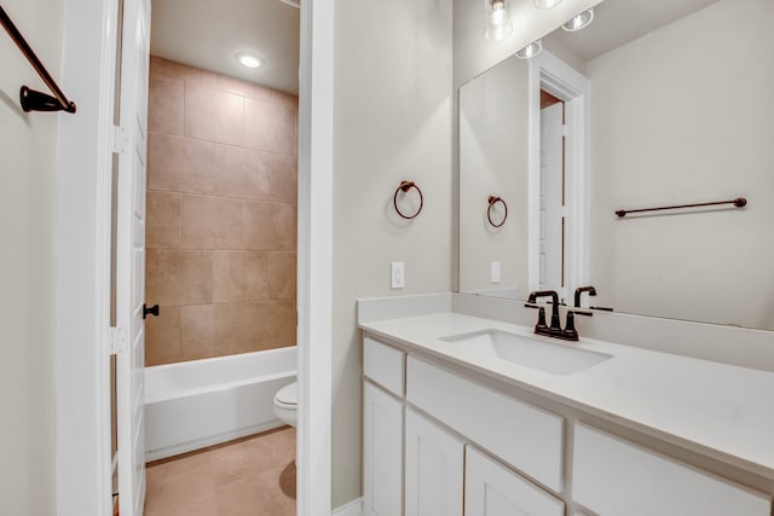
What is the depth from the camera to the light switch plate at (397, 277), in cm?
148.7
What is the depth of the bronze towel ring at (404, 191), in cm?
149.0
